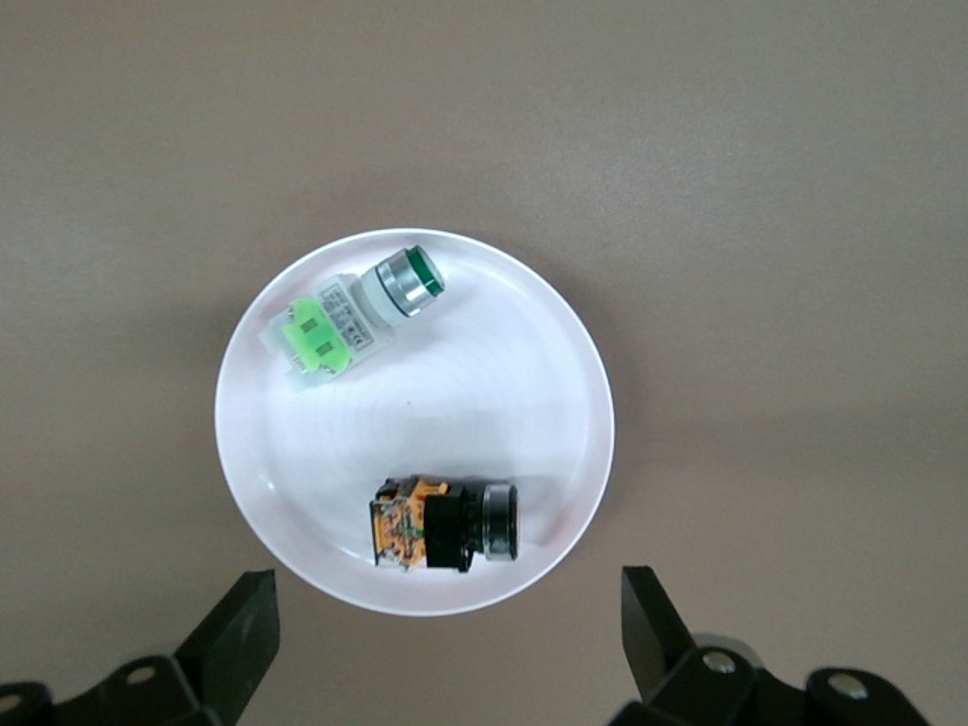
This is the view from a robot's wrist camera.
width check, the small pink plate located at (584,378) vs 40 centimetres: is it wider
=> no
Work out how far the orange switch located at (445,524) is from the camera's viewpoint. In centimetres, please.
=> 26.3
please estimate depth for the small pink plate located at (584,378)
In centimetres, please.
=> 26.9
